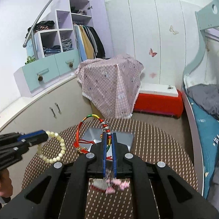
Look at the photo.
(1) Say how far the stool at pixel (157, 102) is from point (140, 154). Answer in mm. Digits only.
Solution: 1189
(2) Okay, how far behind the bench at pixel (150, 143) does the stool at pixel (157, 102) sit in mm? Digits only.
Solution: 1002
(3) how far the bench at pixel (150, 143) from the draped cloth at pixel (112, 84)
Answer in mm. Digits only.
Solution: 788
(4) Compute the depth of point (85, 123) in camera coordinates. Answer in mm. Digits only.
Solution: 444
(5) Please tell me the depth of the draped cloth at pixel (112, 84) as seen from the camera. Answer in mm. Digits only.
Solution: 1005
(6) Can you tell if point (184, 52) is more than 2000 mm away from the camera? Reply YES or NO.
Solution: NO
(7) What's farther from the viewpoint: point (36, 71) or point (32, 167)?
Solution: point (36, 71)
